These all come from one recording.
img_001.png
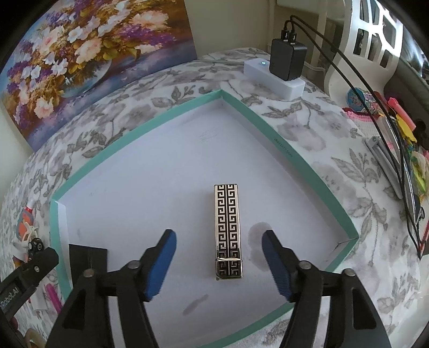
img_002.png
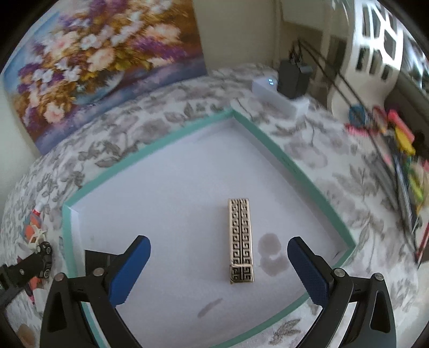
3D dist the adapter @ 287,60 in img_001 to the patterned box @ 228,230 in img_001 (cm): 23.7
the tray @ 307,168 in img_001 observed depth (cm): 13.5
